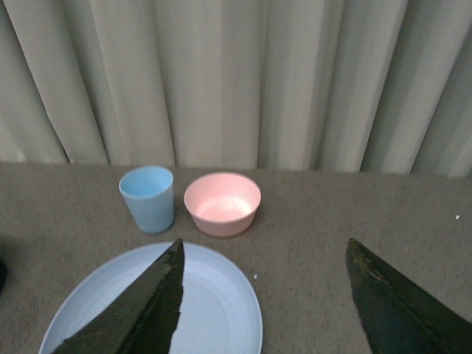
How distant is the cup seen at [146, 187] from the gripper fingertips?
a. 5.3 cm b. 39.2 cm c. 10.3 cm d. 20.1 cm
b

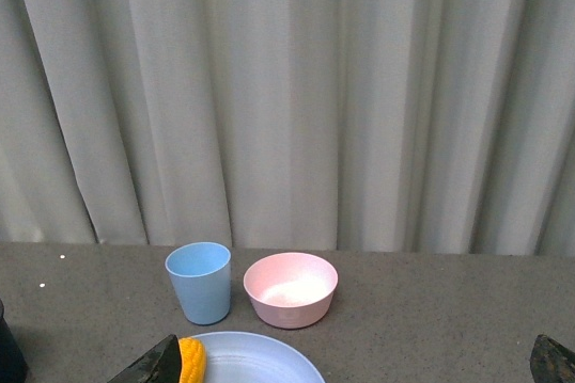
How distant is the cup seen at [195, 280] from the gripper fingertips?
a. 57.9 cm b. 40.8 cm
b

